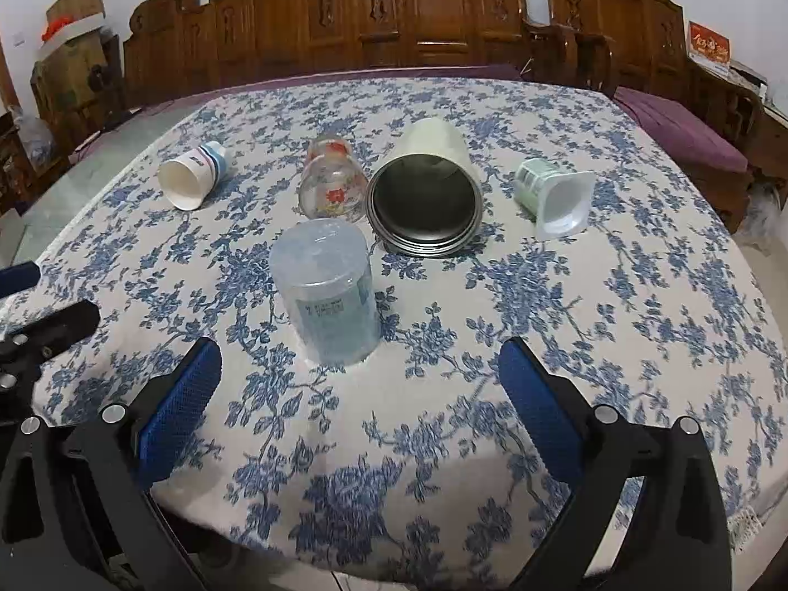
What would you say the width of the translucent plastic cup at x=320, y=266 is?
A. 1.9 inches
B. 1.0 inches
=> A.
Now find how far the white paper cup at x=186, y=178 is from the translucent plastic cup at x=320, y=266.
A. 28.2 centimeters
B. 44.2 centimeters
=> A.
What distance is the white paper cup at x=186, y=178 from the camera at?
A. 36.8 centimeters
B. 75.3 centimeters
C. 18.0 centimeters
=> A.
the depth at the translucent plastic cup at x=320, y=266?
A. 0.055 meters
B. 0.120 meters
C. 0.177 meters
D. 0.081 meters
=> C.
